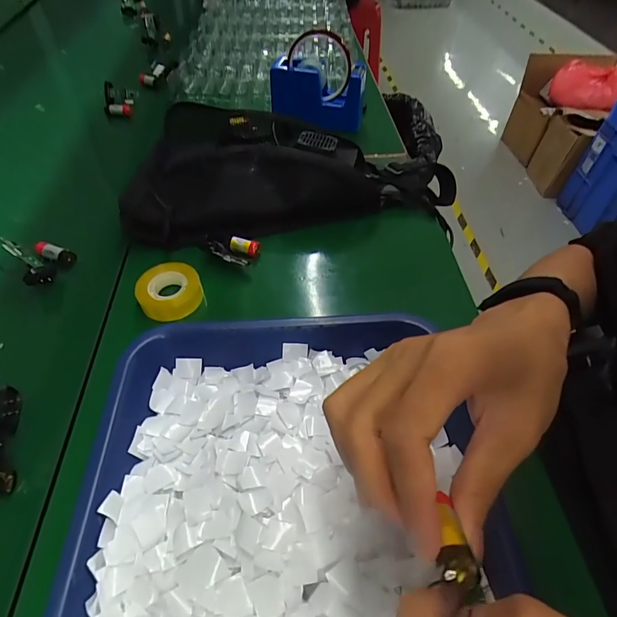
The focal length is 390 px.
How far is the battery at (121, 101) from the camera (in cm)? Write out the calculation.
Opposite edges: (110, 81), (110, 116)
True span ≈ 5.2 cm
Span in the image = 116 - 81 = 35 px
Distance from the camera = focal length · true span / span in the image = 390 · 5.2 / 35 = 57.9 cm
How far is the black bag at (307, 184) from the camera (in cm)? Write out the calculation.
Opposite edges: (129, 180), (455, 180)
True span ≈ 36.1 cm
Span in the image = 455 - 129 = 326 px
Distance from the camera = focal length · true span / span in the image = 390 · 36.1 / 326 = 43.2 cm
